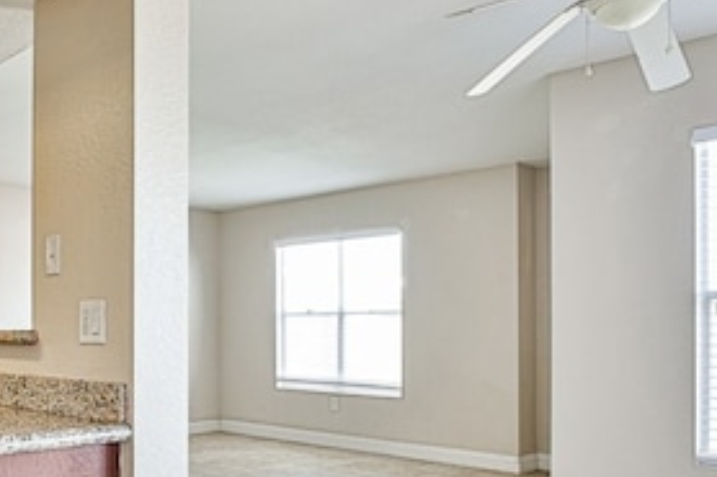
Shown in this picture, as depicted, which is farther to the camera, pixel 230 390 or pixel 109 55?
pixel 230 390

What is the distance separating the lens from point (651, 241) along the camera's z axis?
3805 millimetres

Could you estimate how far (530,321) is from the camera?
6263 mm

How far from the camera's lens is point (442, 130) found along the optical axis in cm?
506

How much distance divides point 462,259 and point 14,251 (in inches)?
151

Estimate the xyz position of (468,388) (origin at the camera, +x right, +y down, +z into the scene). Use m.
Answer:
(0.83, 1.20, 6.30)

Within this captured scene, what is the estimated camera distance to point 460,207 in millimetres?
6491

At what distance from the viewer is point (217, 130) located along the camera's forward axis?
4768mm

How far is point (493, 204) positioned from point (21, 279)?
404 centimetres

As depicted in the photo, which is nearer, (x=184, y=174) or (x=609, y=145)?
(x=184, y=174)

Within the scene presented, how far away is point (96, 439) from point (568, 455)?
2776 millimetres

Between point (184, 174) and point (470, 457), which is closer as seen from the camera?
point (184, 174)

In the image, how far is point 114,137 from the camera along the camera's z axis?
195 cm

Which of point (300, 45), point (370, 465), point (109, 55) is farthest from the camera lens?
point (370, 465)

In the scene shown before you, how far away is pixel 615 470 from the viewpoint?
379 cm

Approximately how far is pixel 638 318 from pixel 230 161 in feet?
9.80

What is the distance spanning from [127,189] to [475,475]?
4.62 m

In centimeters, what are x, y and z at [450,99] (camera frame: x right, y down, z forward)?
(44, -72, 438)

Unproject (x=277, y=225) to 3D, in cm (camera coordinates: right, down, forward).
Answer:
(-82, -12, 758)

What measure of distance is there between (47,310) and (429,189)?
4837mm

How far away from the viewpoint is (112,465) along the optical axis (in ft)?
5.91

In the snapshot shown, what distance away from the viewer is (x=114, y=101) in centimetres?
196

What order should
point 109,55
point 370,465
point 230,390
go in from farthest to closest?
point 230,390, point 370,465, point 109,55
